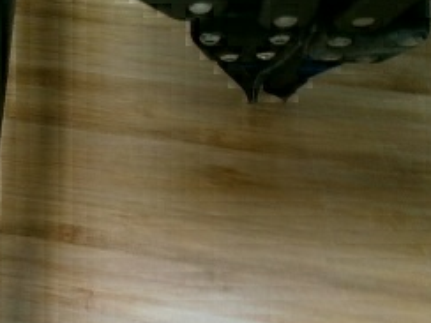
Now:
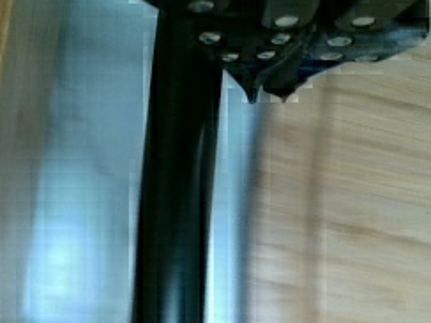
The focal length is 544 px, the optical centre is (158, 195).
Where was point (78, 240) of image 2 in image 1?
out of view
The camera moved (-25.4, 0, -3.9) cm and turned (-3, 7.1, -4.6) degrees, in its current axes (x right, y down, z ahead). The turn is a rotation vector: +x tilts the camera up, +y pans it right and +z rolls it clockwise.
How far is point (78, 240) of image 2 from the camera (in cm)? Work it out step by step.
Same point in image 1: out of view, so can't triangulate
Estimated depth ≈ 22.1 cm
